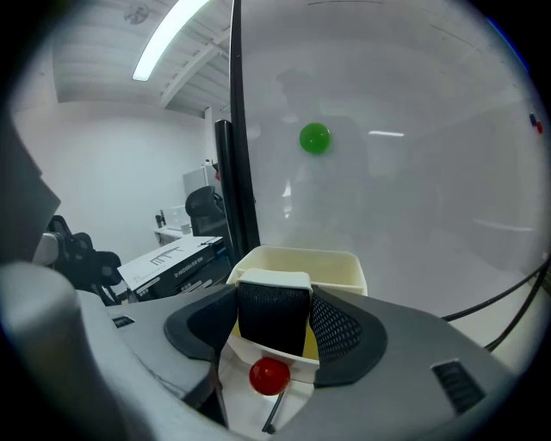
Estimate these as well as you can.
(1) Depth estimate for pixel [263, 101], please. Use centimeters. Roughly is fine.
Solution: 13 centimeters
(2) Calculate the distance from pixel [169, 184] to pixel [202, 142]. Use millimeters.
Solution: 1103 millimeters
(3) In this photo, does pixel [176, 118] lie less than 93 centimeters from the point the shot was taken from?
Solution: no
